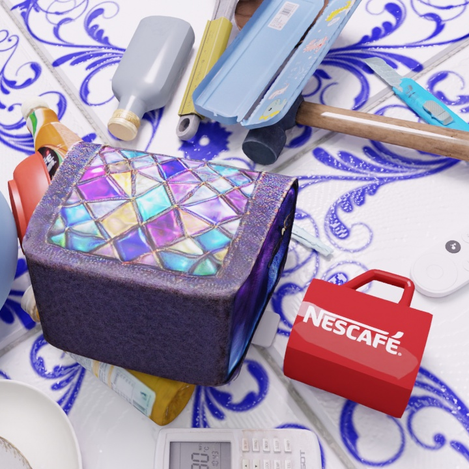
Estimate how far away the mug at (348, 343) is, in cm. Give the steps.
Edges: (383, 271), (339, 396)
Real span ~ 11.1 cm
Apparent span = sqrt((383 - 339)**2 + (396 - 271)**2) = 133 px
Focal length ~ 600 px
Distance from the camera = focal length * real span / apparent span = 600 * 11.1 / 133 = 50.1 cm
